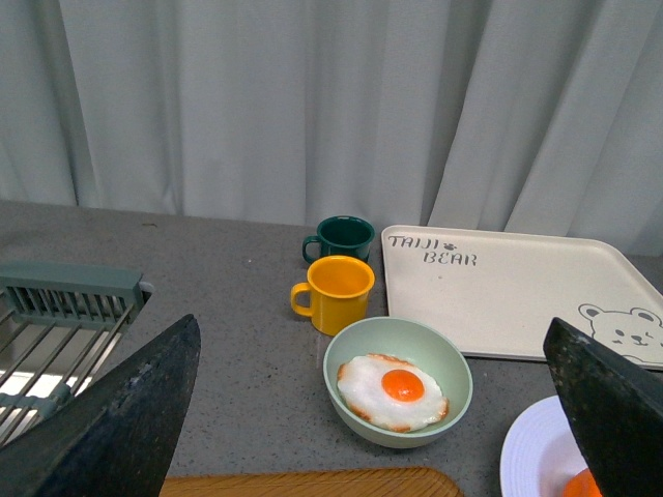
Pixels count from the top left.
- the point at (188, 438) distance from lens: 36.6 cm.
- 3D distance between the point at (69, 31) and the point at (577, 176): 73.7 cm.
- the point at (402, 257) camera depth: 63.0 cm.
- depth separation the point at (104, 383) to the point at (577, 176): 53.6 cm.
